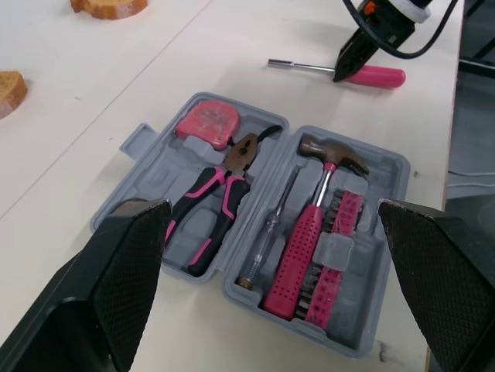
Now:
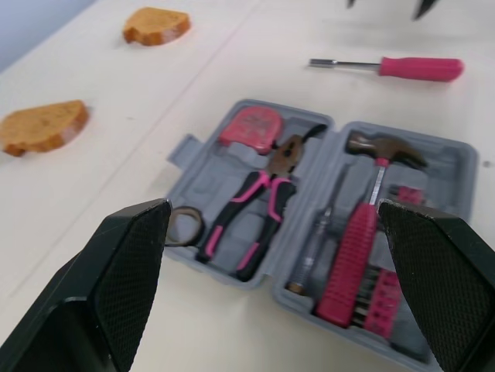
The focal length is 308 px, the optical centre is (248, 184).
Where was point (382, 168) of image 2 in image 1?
[329, 172]
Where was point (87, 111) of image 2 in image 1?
[26, 84]
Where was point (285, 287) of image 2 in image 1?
[235, 282]
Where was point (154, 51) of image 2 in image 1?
[106, 26]
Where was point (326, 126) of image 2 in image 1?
[281, 128]
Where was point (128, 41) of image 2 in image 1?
[76, 10]
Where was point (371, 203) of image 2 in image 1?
[317, 205]
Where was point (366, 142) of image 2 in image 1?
[316, 147]
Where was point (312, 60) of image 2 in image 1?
[270, 61]
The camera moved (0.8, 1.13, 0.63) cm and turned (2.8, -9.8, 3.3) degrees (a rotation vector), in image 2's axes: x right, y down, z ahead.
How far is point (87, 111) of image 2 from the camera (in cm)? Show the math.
Same point in image 1: (26, 84)
Lens distortion: small
Corrected for the turn = (26, 84) rotated by (-2.8, 9.8, -3.3) degrees = (96, 119)
Disparity in x = 96 − 87 = 9 px, too small to triangulate
Depth by eye ≈ 44.7 cm
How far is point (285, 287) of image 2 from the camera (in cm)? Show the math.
Same point in image 1: (235, 282)
Lens distortion: small
Corrected for the turn = (235, 282) rotated by (-2.8, 9.8, -3.3) degrees = (294, 299)
Disparity in y = 299 − 287 = 12 px
Pixels from centre = 299 − 184 = 115 px
Depth = (focal length × move down − pixels from centre × move ahead) ÷ disparity = (308 × 1.13 − 115 × 0.63) ÷ 12 = (348.04 − 72.45) ÷ 12 = 275.59 ÷ 12 = 23.0 cm
